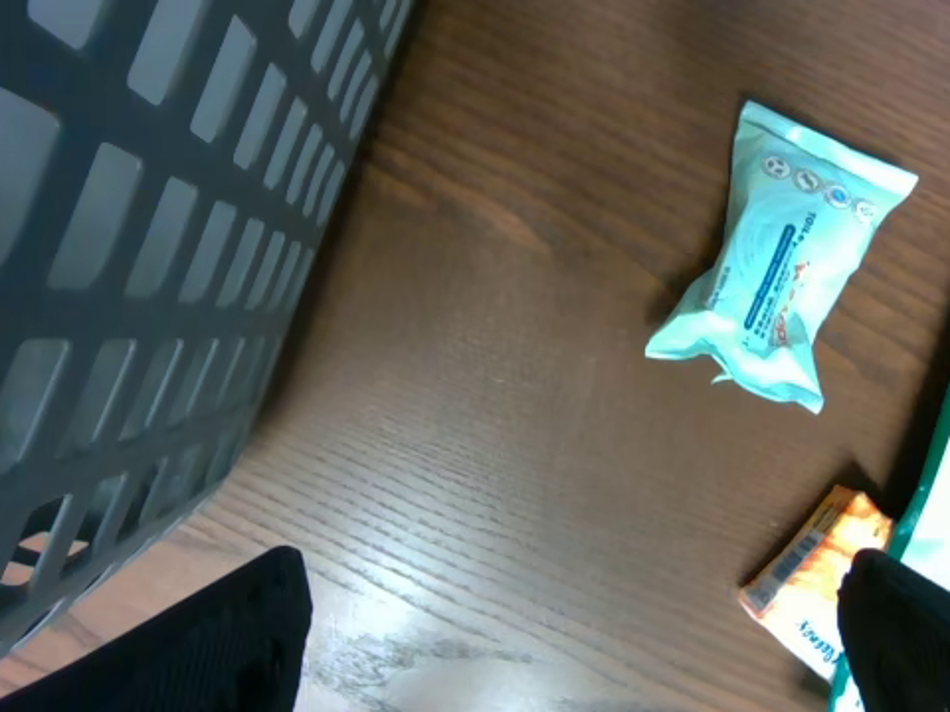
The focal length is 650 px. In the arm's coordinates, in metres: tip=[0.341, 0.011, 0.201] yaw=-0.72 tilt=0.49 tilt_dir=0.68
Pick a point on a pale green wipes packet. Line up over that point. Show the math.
Pale green wipes packet: at (782, 260)
Where the gripper would land: (527, 440)
Error right in the image ≈ 0.107 m
Error up in the image ≈ 0.081 m
Image right, in the arm's axes = (cos(yaw), sin(yaw)) = (cos(-0.72), sin(-0.72)) = (0.752, -0.659)
Image up, in the arm's axes = (-sin(yaw), cos(yaw)) = (0.659, 0.752)
Move = error right · image right + error up · image up = 0.107 · (0.752, -0.659) + 0.081 · (0.659, 0.752) = (0.134, -0.010) m
Target = tip + move = (0.341, 0.011) + (0.134, -0.010) = (0.475, 0.001) m
Length of the move = √(0.134² + (-0.010)²) = 0.134 m
Already lined up (within 0.02 m)? 0.134 ≥ 0.02, so no
